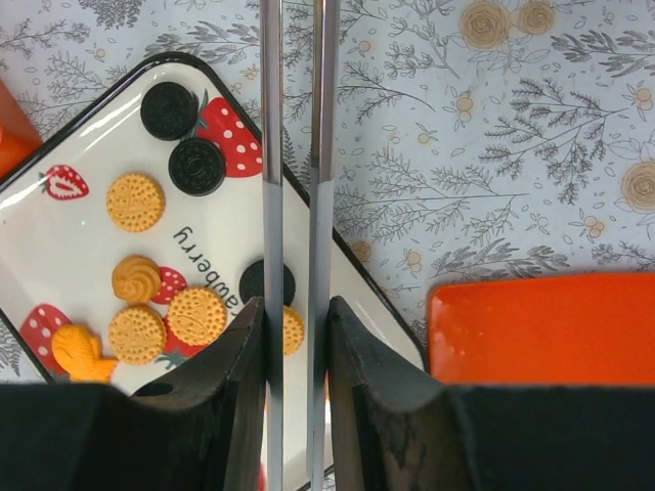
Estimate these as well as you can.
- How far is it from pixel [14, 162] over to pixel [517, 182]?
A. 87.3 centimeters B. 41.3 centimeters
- B. 41.3 centimeters
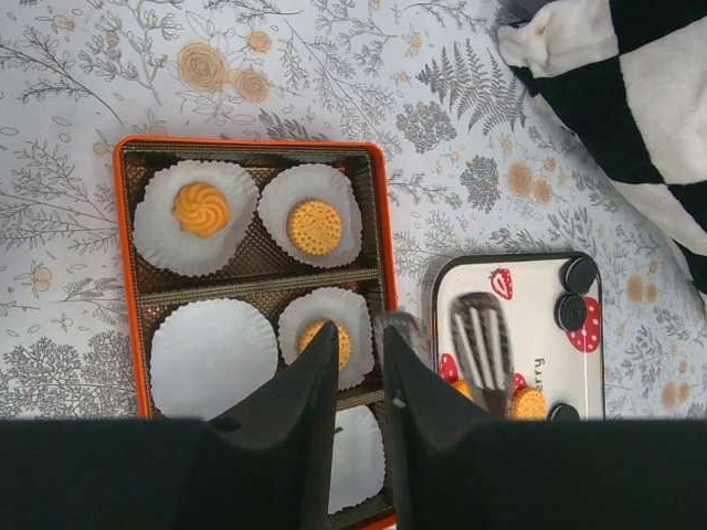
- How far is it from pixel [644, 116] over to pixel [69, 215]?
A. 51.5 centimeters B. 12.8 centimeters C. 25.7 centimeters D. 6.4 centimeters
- A. 51.5 centimeters
